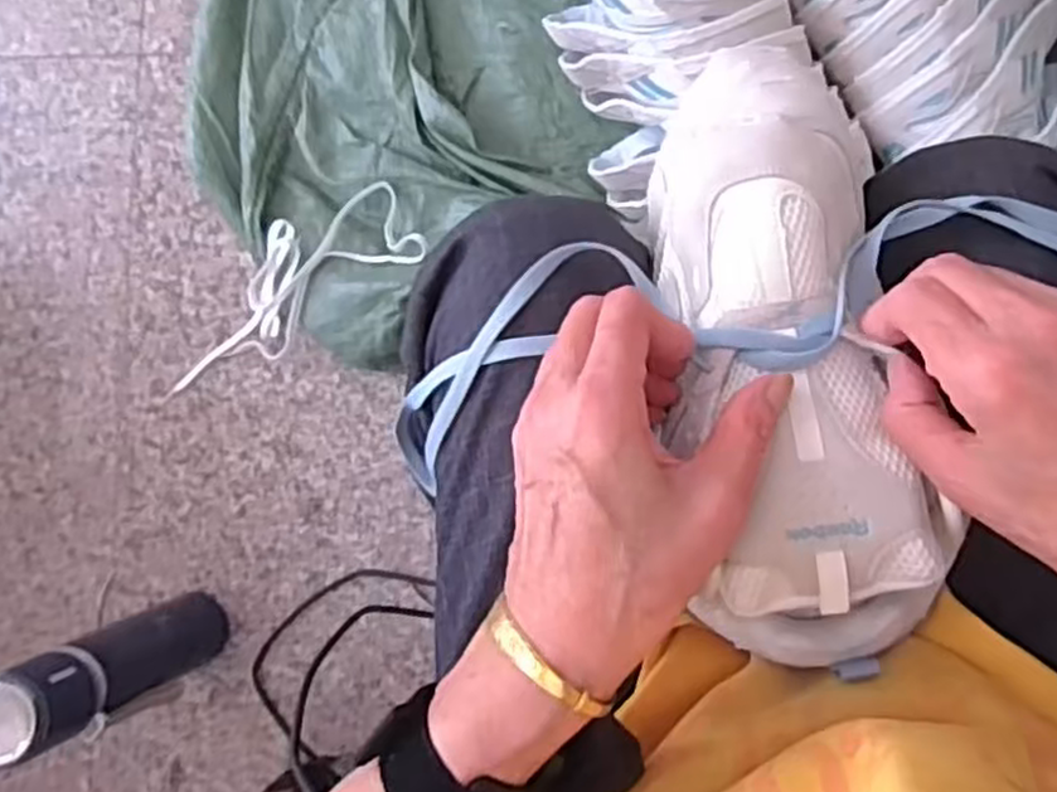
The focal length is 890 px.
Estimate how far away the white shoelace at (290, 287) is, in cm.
82.8
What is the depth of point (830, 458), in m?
0.341
